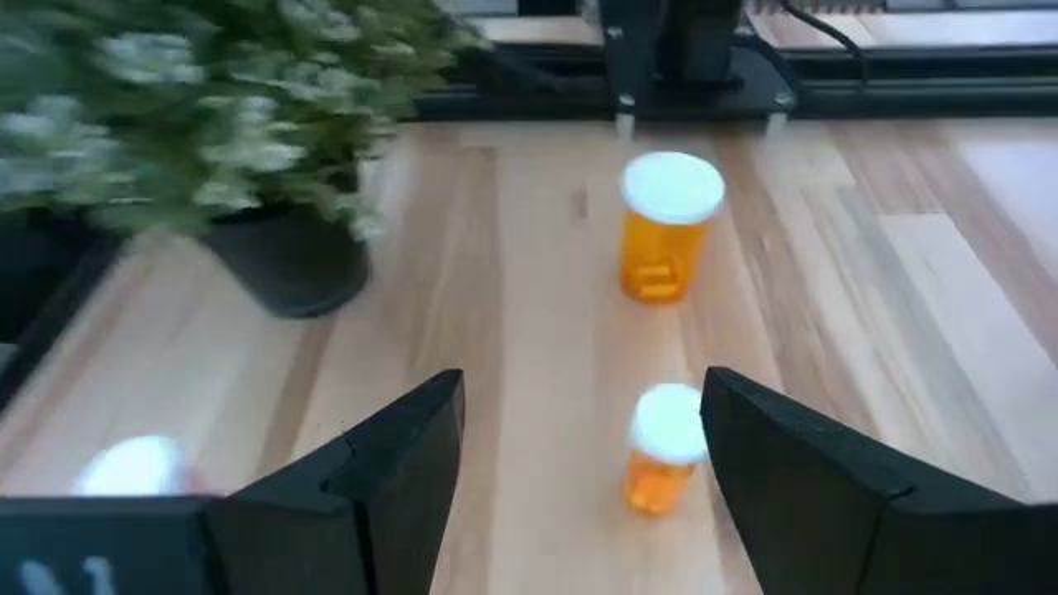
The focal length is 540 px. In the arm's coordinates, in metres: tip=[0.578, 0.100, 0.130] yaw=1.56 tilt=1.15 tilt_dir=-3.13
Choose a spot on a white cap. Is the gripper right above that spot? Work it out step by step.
White cap: at (665, 447)
Going straight down, the gripper lands at: (584, 589)
Error right in the image ≈ 0.026 m
Error up in the image ≈ 0.023 m
Image right, in the arm's axes = (cos(yaw), sin(yaw)) = (cos(1.56), sin(1.56)) = (0.011, 1.000)
Image up, in the arm's axes = (-sin(yaw), cos(yaw)) = (-1.000, 0.011)
Move = error right × image right + error up × image up = 0.026 × (0.011, 1.000) + 0.023 × (-1.000, 0.011) = (-0.023, 0.026) m
Goal = tip + move = (0.578, 0.100) + (-0.023, 0.026) = (0.555, 0.126) m
Length of the move = √((-0.023)² + 0.026²) = 0.035 m
Lined up (within 0.02 m)? 0.035 ≥ 0.02, so no
